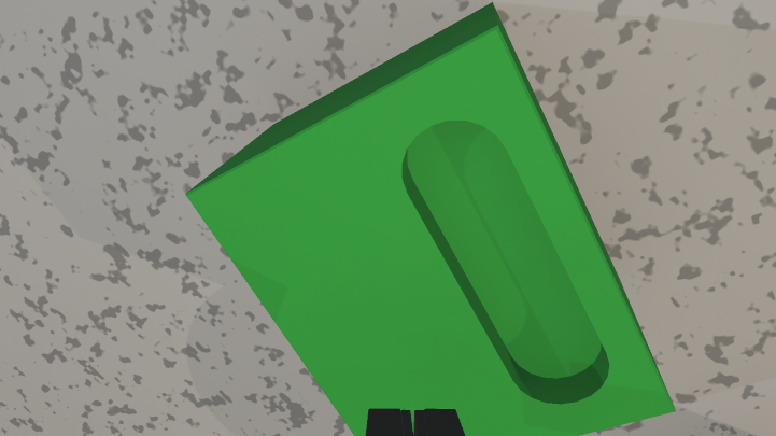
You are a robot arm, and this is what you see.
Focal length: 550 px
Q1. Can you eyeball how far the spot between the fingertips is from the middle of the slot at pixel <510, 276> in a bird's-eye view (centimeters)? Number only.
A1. 3.2

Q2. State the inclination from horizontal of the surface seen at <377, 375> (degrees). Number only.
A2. 0

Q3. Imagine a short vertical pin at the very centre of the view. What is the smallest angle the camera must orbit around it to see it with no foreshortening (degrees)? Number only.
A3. 63

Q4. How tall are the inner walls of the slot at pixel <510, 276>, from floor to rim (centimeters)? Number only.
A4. 0.8

